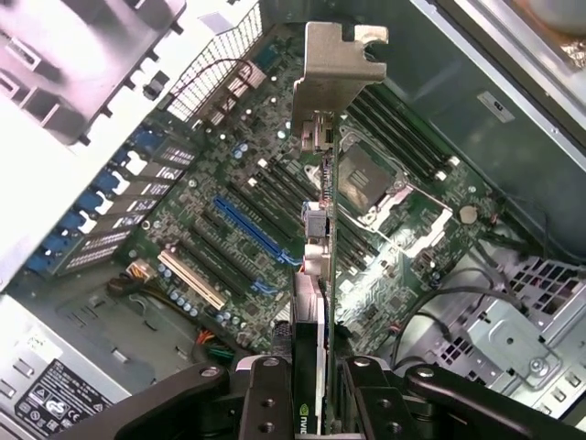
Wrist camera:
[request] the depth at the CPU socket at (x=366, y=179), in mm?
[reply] 383
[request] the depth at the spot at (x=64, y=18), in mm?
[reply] 380
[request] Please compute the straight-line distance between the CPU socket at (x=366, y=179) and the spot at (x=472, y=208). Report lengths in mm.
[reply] 118
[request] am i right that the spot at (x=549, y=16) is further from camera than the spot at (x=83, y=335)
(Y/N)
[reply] Y.
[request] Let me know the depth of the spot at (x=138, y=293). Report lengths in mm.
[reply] 367
